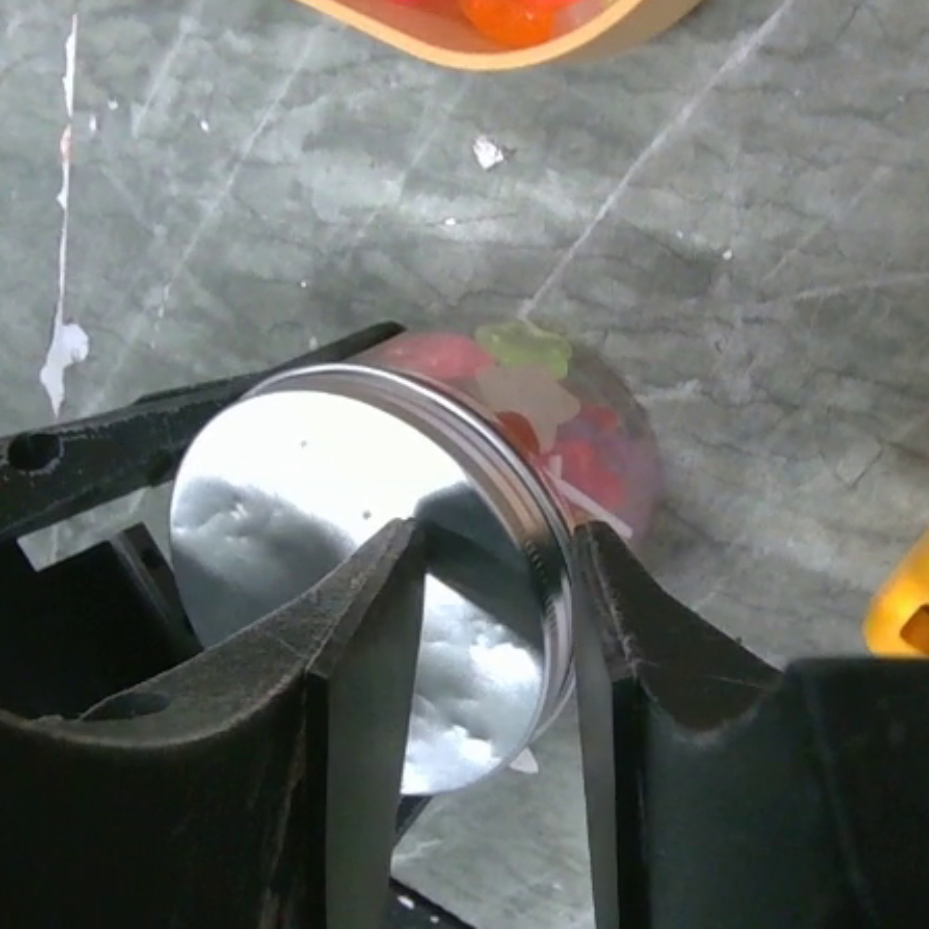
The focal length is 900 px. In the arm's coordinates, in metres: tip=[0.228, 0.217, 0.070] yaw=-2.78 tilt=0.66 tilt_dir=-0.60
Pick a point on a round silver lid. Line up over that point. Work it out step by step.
Round silver lid: pixel (350, 449)
Spot straight below the gripper: (498, 539)
Gap right in the picture ≈ -0.026 m
Gap up in the picture ≈ 0.014 m
Picture right, in the arm's axes = (cos(yaw), sin(yaw)) = (cos(-2.78), sin(-2.78)) = (-0.935, -0.354)
Picture up, in the arm's axes = (-sin(yaw), cos(yaw)) = (0.354, -0.935)
Move = gap right · picture right + gap up · picture up = -0.026 · (-0.935, -0.354) + 0.014 · (0.354, -0.935) = (0.029, -0.004) m
New position = tip + move = (0.228, 0.217) + (0.029, -0.004) = (0.257, 0.213) m
Length of the move = √(0.029² + (-0.004)²) = 0.029 m
Lined up to begin with (within 0.02 m)? 0.029 ≥ 0.02, so no
